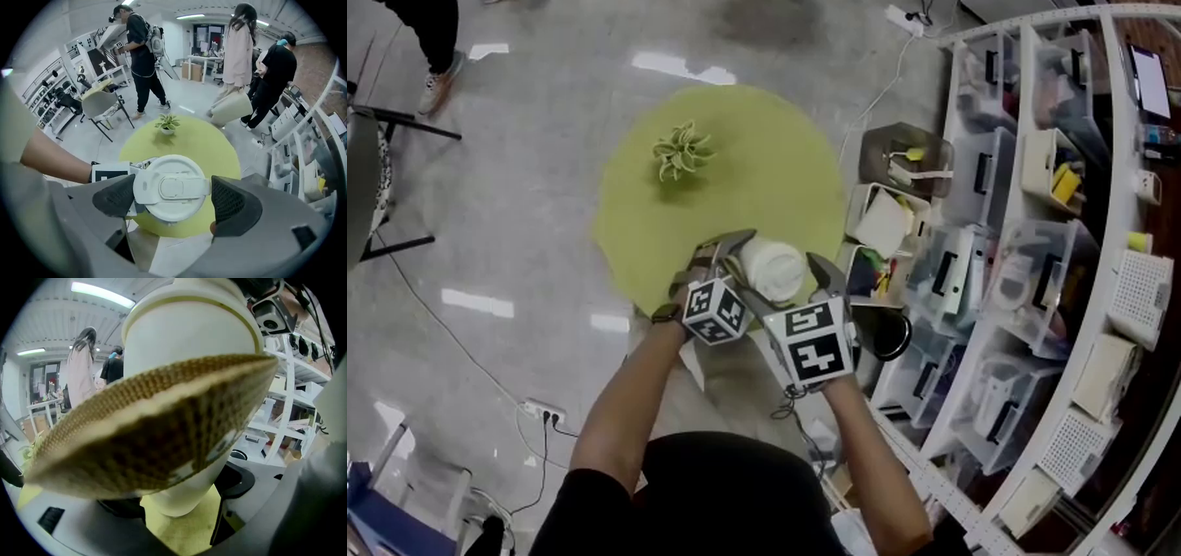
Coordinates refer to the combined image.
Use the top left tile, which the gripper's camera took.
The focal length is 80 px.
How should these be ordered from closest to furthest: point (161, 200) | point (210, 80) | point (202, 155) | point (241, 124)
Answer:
point (161, 200) < point (202, 155) < point (241, 124) < point (210, 80)

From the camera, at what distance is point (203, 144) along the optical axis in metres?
0.332

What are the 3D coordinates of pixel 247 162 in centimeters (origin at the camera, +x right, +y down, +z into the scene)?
(101.0, 34.8, 87.5)

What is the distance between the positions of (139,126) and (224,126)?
4.686 feet

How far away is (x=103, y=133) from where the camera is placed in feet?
3.329

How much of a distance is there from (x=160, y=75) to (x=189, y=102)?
7.222ft

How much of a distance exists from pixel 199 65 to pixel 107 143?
9.396 feet

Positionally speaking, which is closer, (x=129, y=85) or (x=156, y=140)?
(x=156, y=140)

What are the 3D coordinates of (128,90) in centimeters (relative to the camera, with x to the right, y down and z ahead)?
(-143.7, -147.2, 220.6)

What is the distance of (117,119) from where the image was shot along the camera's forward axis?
4.818 feet

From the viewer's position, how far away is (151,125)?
0.396 m

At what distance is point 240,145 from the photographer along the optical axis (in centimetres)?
101.7

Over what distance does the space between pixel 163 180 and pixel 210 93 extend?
227.7 cm

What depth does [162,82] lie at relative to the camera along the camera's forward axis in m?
2.277

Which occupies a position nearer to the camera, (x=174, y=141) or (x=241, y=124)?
(x=174, y=141)

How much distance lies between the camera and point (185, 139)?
1.141 ft

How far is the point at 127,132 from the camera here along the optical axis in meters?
1.264

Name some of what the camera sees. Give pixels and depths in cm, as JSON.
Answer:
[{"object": "chair", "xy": [100, 106], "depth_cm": 69.3}]
